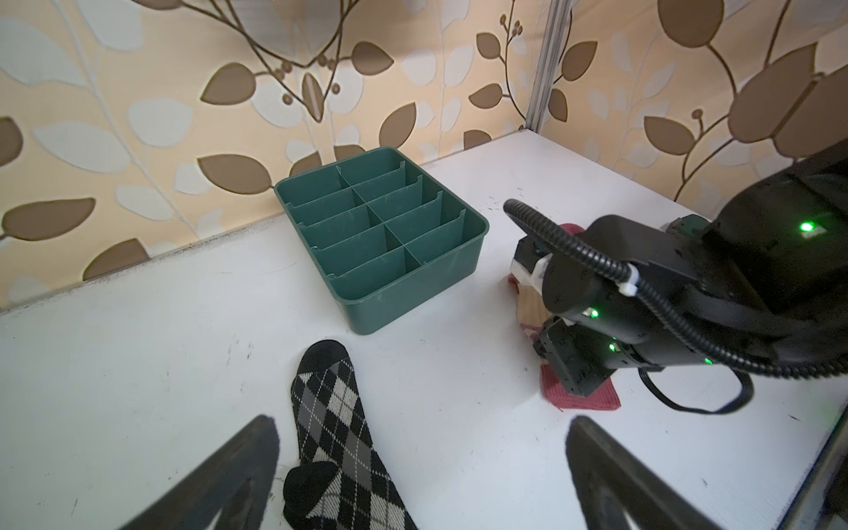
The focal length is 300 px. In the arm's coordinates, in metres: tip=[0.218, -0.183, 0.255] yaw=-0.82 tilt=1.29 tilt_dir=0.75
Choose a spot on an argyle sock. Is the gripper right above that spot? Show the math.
Argyle sock: pixel (342, 494)
Going straight down, the gripper lands: below the image
Gap right in the image ≈ -0.074 m
Gap up in the image ≈ 0.035 m
Image right, in the arm's axes = (cos(yaw), sin(yaw)) = (cos(-0.82), sin(-0.82)) = (0.682, -0.731)
Image up, in the arm's axes = (-sin(yaw), cos(yaw)) = (0.731, 0.682)
Move = gap right × image right + gap up × image up = -0.074 × (0.682, -0.731) + 0.035 × (0.731, 0.682) = (-0.025, 0.078) m
Goal = tip + move = (0.218, -0.183) + (-0.025, 0.078) = (0.193, -0.105) m
Distance to move = √((-0.025)² + 0.078²) = 0.082 m
Lined up (within 0.02 m)? 0.082 ≥ 0.02, so no
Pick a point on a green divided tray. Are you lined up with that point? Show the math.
Green divided tray: pixel (390, 232)
Going straight down, the gripper lands: below the image
Gap right in the image ≈ -0.044 m
Gap up in the image ≈ 0.322 m
Image right, in the arm's axes = (cos(yaw), sin(yaw)) = (cos(-0.82), sin(-0.82)) = (0.682, -0.731)
Image up, in the arm's axes = (-sin(yaw), cos(yaw)) = (0.731, 0.682)
Move = gap right × image right + gap up × image up = -0.044 × (0.682, -0.731) + 0.322 × (0.731, 0.682) = (0.205, 0.252) m
Goal = tip + move = (0.218, -0.183) + (0.205, 0.252) = (0.423, 0.069) m
Distance to move = √(0.205² + 0.252²) = 0.325 m
Lined up (within 0.02 m)? 0.325 ≥ 0.02, so no
